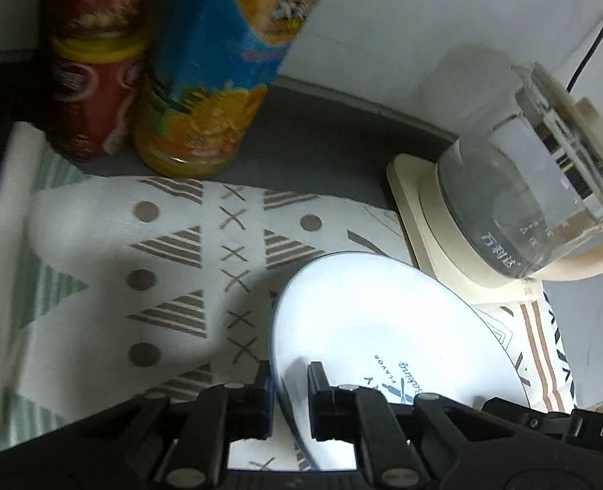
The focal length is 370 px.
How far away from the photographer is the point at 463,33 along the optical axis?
0.282m

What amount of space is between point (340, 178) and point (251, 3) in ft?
0.653

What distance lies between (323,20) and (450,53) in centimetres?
13.4

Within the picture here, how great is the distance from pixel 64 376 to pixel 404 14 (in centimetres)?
36.1

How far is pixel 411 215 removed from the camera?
0.330m

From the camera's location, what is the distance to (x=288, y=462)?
196mm

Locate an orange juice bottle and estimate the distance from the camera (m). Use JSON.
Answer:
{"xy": [218, 83], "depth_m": 0.190}

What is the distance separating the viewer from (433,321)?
216 millimetres

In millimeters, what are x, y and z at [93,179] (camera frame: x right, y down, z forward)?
(-142, -49, 222)

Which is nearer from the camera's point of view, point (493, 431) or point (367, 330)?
point (493, 431)

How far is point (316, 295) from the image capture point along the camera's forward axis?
187mm

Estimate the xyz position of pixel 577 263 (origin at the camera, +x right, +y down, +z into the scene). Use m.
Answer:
(0.308, 0.012, 0.325)

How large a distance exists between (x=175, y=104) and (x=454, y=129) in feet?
1.123

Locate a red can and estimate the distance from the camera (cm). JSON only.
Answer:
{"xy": [93, 73], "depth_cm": 17.4}

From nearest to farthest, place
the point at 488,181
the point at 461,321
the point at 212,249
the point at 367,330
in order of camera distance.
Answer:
the point at 367,330, the point at 461,321, the point at 212,249, the point at 488,181

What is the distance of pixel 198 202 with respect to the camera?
252 mm

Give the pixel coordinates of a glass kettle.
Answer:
(529, 201)

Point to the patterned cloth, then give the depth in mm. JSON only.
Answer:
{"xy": [179, 270], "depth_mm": 226}

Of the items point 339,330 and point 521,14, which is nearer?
point 339,330

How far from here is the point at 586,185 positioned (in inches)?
8.48

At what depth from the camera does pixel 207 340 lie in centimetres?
21.2
